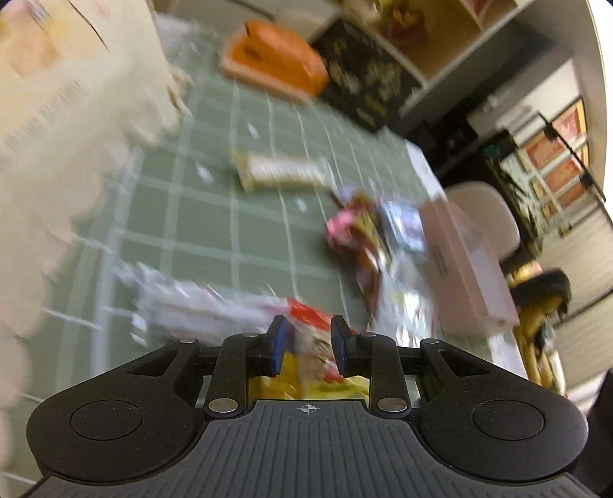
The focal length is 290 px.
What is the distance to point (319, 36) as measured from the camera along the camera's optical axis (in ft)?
1.298

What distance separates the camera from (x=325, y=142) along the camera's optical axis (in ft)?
1.258

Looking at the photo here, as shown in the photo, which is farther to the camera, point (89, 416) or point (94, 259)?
point (94, 259)

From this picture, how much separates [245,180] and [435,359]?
0.653ft

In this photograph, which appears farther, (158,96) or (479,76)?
(479,76)

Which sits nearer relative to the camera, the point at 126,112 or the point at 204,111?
the point at 126,112

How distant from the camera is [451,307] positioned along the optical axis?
1.090 ft

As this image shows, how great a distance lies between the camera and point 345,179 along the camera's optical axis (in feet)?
1.183

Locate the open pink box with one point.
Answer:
[471,264]

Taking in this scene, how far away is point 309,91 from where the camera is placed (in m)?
0.392

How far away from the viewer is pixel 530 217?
68.23 inches

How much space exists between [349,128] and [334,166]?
17.8 cm

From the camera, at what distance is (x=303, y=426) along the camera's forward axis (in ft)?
0.177

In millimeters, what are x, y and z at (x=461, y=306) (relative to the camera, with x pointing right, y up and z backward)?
(195, -66, -319)

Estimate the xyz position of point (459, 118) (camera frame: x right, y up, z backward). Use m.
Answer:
(1.321, 1.176, -2.030)

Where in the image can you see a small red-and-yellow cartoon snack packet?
(308, 356)

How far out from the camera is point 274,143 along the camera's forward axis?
0.303 meters

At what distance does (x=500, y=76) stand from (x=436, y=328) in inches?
126.51

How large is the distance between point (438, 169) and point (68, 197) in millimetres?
2527
